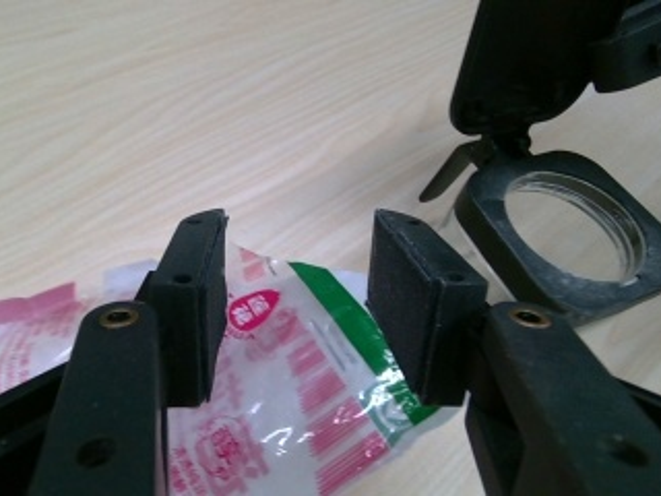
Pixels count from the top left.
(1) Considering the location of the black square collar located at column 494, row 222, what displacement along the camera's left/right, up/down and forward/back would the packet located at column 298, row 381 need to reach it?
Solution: right by 7.9 cm, up by 5.7 cm, forward by 2.0 cm
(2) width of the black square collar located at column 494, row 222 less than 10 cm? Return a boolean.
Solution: true
